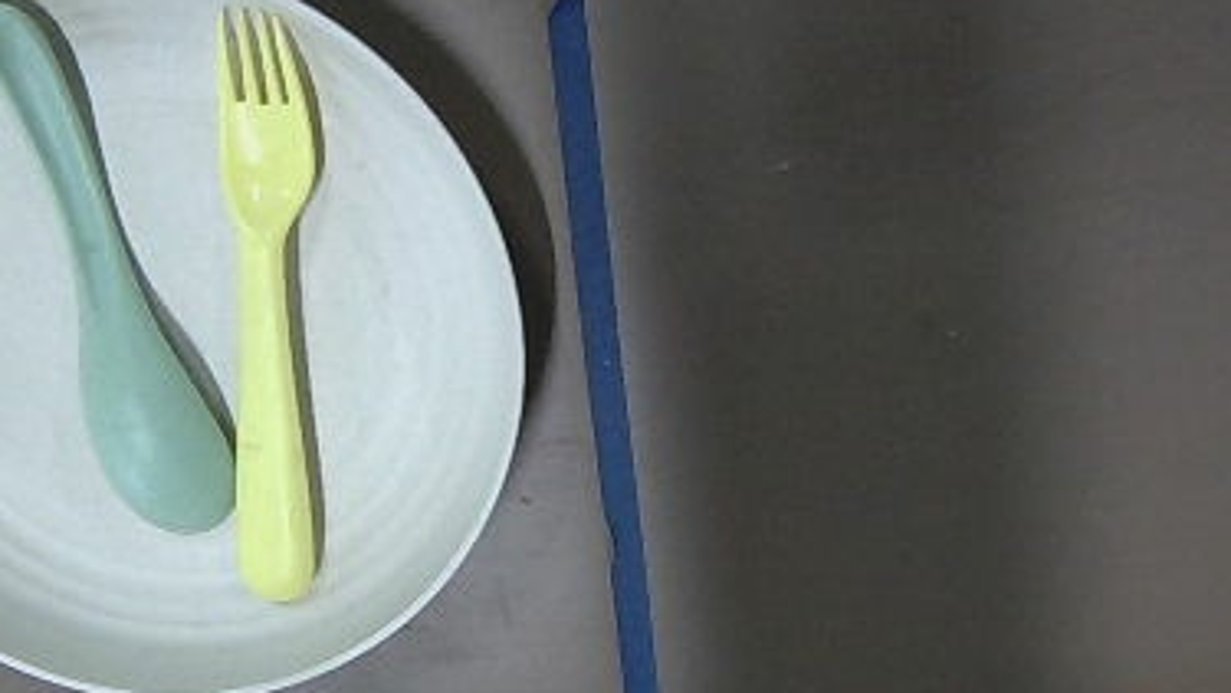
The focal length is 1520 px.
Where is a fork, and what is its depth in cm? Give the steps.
Position in the image: (267, 119)
Edge pixels: (265, 13), (281, 598)
Span in the image = sqrt((281 - 265)^2 + (598 - 13)^2) = 585 px
Actual span: about 15.8 cm
Distance = focal length * actual span / span in the image = 1520 * 15.8 / 585 = 41.1 cm
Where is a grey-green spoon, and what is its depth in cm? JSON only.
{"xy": [159, 438], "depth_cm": 41.3}
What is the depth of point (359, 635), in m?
0.42
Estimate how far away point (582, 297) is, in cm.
41.2
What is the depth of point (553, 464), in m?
0.43
